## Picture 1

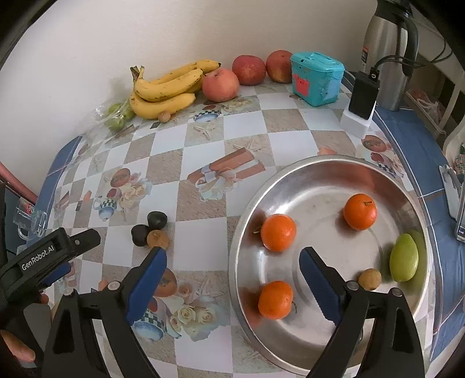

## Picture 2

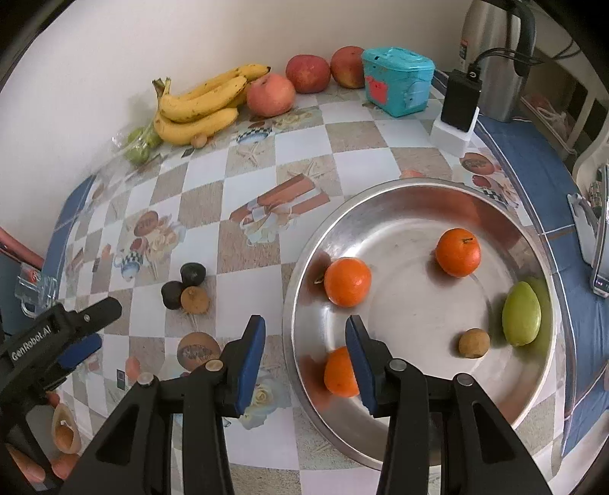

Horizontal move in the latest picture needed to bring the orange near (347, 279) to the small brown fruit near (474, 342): right.
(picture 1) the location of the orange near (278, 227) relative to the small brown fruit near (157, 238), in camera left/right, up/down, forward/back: 0.127 metres to the right, 0.018 metres up and 0.031 metres back
